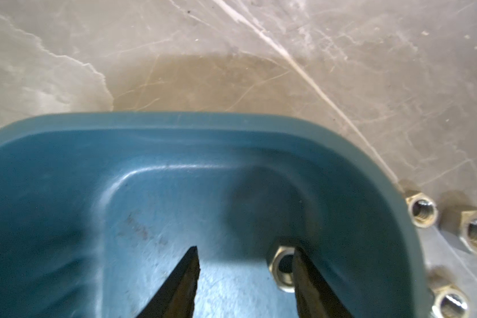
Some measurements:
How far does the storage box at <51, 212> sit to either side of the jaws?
99 mm to the left, roughly.
